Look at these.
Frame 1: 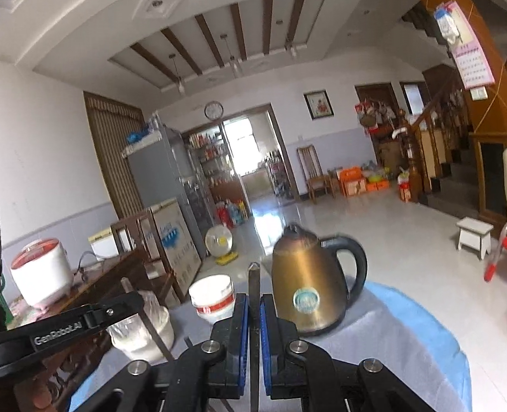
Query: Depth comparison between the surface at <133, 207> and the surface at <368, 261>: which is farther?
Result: surface at <133, 207>
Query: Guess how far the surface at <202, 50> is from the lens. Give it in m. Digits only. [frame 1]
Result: 2.85
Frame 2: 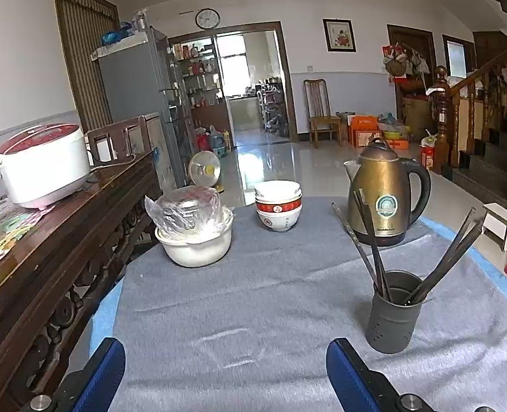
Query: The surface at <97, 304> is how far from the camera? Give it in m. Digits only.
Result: 0.56
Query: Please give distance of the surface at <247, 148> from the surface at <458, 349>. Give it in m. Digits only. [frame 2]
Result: 4.57
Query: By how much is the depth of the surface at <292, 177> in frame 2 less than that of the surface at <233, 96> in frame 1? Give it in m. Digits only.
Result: 1.15
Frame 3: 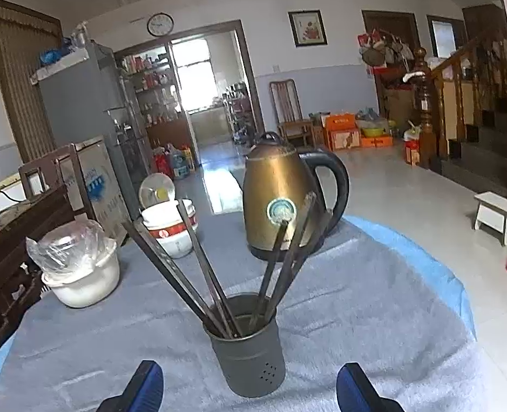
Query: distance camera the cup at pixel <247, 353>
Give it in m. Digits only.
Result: 0.31
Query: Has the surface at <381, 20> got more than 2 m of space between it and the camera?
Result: Yes.
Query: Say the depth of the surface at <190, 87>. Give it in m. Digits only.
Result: 4.70
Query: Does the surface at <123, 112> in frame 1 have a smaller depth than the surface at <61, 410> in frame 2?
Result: No.
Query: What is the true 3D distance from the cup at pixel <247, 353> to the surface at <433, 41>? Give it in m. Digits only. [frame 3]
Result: 5.98
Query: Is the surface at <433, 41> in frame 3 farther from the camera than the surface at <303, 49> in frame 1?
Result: Yes.
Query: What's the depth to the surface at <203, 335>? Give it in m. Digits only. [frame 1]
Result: 0.55
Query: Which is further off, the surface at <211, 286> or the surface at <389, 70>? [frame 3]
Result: surface at <389, 70>
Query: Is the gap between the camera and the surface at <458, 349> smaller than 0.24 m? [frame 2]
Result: No.
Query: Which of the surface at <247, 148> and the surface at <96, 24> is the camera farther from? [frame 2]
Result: surface at <247, 148>
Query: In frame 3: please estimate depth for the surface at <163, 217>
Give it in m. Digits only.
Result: 0.69
